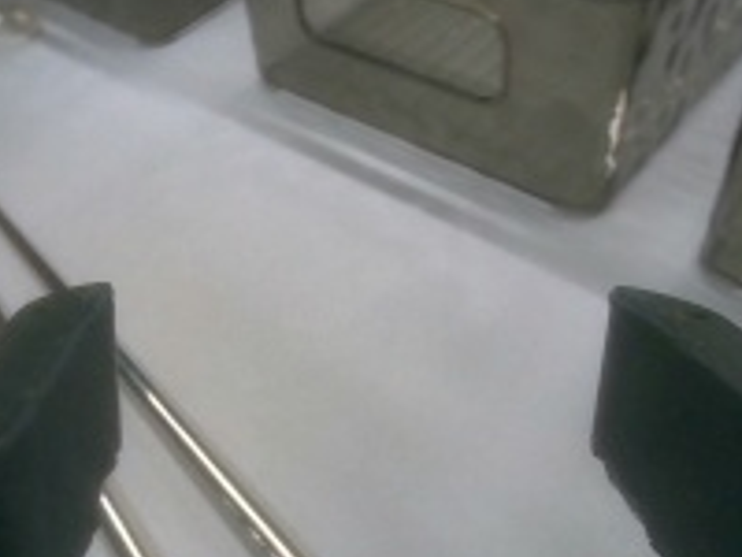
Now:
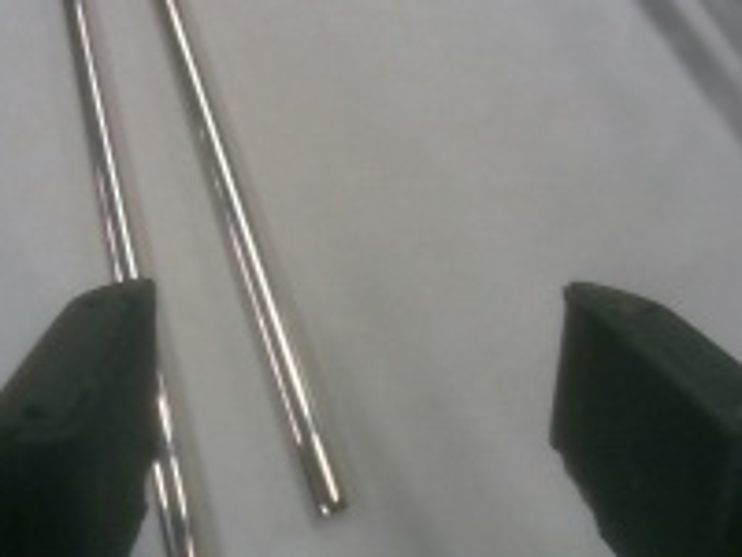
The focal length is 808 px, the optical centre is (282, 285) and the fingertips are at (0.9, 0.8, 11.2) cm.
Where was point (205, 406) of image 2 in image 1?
[176, 548]
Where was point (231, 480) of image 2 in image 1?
out of view
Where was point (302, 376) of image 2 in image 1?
[243, 494]
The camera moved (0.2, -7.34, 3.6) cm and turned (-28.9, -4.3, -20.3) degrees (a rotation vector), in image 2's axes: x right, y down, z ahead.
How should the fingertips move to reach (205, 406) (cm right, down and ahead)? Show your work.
Same point in image 1: (176, 548)
Lens distortion: small
Without the rotation = (176, 548) rotated by (28.9, 4.3, 20.3) degrees = (229, 97)
Disparity in y = 97 - 406 = -309 px
Pixels from centre = 97 - 285 = -188 px
Depth = (focal length * move down - pixels from centre * move ahead) / disparity = (808 * (-7.34) - (-188) * 3.6) / (-309) = (-5930.72 - (-676.8)) / (-309) = -5253.92 / (-309) = 17.0 cm
Right of the camera = (x - centre x) * depth / focal length = (205 - 282) * 17.0 / 808 = -1.6 cm
Down from the camera = (y - centre y) * depth / focal length = (406 - 285) * 17.0 / 808 = 2.5 cm
Offset = (right, down, depth) - fingertips = (-1.6, 2.5, 17.0) - (0.9, 0.8, 11.2) = (-2.5, 1.7, 5.8) cm
If I closed now, would that point be between the fingertips? no
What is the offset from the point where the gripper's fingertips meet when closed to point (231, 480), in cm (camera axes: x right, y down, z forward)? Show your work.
Same point in image 1: out of view, so can't triangulate
Depth by eye ≈ 16.4 cm
Right of the camera = (x - centre x) * depth / focal length = (231 - 282) * 16.4 / 808 = -1.0 cm
Down from the camera = (y - centre y) * depth / focal length = (480 - 285) * 16.4 / 808 = 4.0 cm
Offset = (right, down, depth) - fingertips = (-1.0, 4.0, 16.4) - (0.9, 0.8, 11.2) = (-1.9, 3.2, 5.2) cm
If I closed now, would that point be between the fingertips? no
